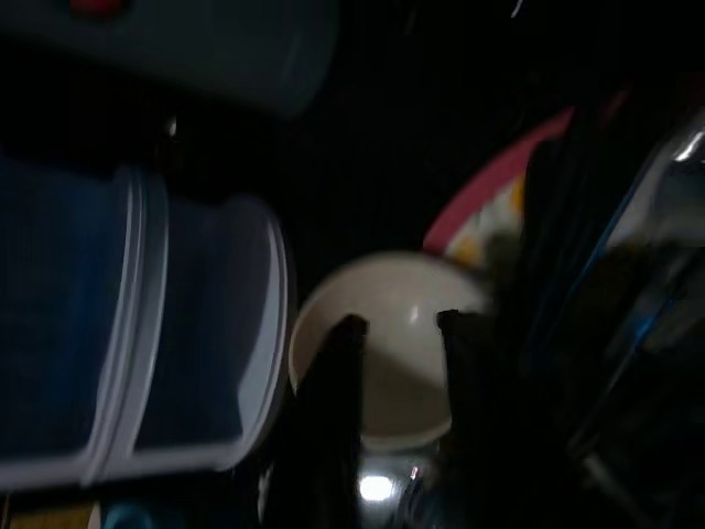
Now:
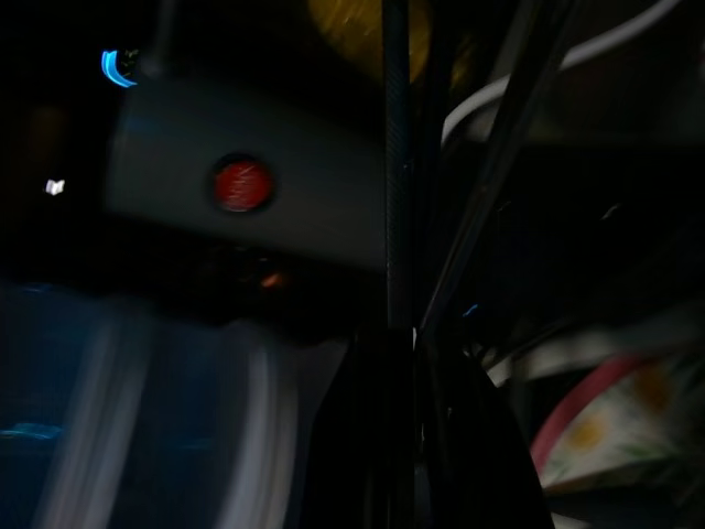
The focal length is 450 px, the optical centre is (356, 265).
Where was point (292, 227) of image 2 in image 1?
[154, 35]
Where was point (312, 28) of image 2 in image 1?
out of view
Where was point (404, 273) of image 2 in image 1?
moved
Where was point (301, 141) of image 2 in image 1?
out of view
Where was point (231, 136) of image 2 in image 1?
out of view
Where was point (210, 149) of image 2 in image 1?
out of view
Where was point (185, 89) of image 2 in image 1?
out of view
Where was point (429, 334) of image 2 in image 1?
on the gripper
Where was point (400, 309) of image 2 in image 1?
on the gripper
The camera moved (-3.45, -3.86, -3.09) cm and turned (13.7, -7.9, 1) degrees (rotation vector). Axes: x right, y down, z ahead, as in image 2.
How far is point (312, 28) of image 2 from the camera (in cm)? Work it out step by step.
In image 1: out of view, so can't triangulate
Depth by eye: about 35.5 cm
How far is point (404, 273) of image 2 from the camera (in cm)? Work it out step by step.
In image 1: it moved, so can't triangulate
Depth by eye: about 9.8 cm
